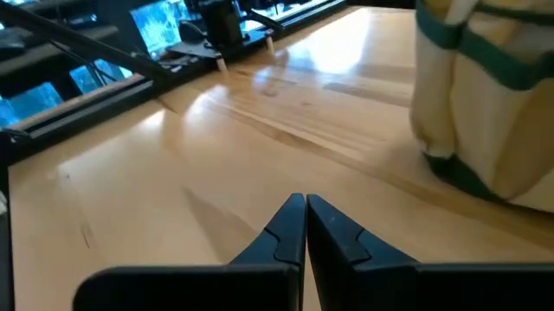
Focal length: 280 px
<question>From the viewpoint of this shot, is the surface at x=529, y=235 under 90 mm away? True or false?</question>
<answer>false</answer>
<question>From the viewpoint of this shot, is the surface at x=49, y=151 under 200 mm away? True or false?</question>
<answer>false</answer>
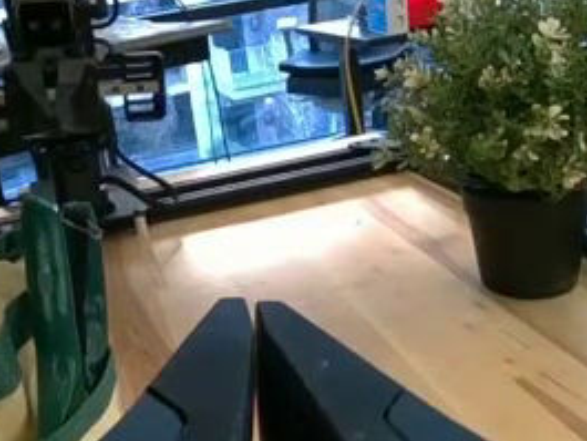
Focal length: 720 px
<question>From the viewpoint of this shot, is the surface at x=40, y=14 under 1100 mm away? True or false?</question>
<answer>true</answer>
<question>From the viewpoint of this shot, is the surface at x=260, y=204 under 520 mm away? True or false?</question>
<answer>false</answer>
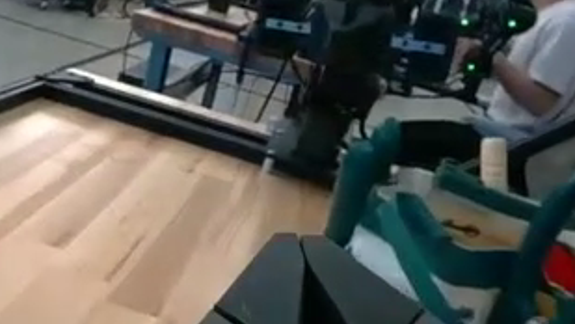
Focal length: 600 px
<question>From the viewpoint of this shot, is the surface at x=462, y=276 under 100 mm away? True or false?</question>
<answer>false</answer>
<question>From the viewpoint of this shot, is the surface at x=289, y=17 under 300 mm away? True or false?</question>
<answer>false</answer>
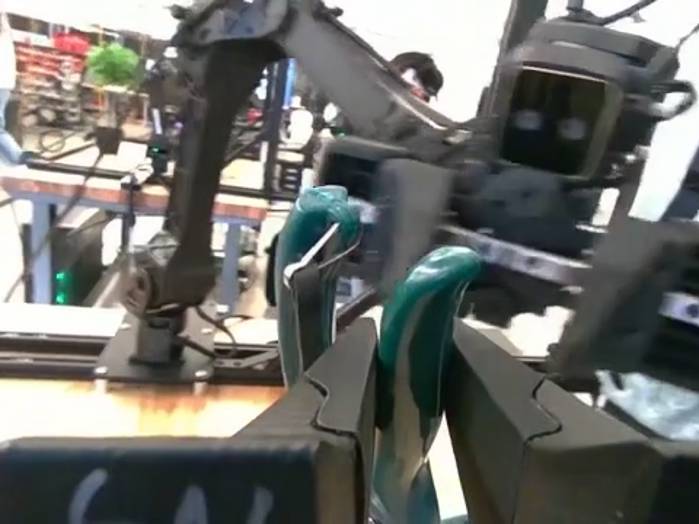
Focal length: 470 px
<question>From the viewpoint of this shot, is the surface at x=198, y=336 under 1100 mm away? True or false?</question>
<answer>true</answer>
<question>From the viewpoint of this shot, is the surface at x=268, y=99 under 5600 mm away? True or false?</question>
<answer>true</answer>
